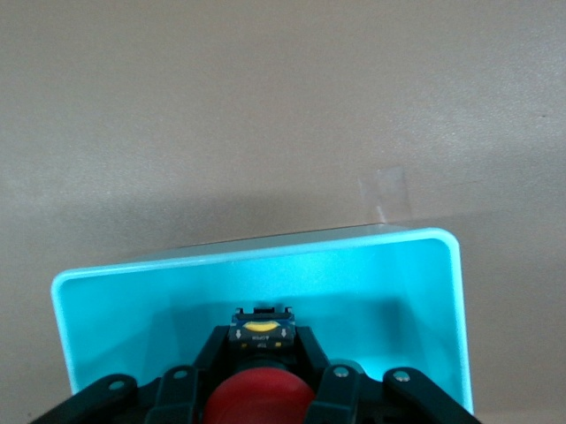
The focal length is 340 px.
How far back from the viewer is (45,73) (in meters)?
0.186

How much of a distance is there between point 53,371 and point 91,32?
7.76 inches

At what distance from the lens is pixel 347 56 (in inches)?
6.80

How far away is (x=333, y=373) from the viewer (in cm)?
11.1

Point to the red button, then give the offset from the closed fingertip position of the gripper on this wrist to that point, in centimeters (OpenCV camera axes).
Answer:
(259, 397), offset (0.2, -0.6, -5.9)

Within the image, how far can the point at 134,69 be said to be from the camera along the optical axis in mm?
182

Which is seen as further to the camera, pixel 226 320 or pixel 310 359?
pixel 226 320

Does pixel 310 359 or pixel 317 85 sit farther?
pixel 317 85

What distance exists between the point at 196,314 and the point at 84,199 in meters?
0.091

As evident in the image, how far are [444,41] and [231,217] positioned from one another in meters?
0.140

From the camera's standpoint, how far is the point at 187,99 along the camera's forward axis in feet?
0.595

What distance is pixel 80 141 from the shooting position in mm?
189

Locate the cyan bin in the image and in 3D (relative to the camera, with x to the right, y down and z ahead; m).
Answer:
[353,275], at (0.036, 0.031, 0.181)

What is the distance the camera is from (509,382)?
183 millimetres

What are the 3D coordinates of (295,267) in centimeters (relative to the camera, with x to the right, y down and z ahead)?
(0.5, 2.7, 18.3)

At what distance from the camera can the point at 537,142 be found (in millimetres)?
169

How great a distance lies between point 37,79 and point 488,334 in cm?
28.1

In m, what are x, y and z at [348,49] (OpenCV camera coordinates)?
(0.031, -0.084, 0.172)
